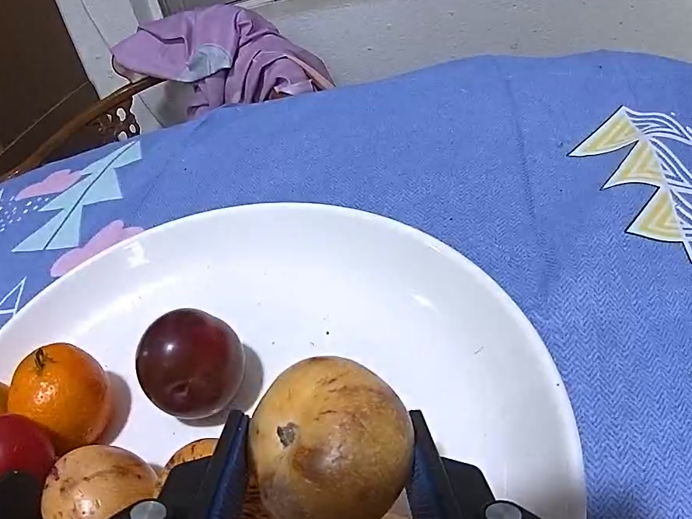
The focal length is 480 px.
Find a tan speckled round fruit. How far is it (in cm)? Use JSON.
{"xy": [330, 430], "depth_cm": 9.6}
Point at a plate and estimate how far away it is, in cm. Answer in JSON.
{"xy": [305, 279], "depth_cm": 20.5}
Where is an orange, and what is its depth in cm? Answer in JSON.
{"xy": [58, 384], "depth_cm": 15.8}
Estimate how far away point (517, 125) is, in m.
0.279
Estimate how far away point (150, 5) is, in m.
1.076
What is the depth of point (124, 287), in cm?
22.4
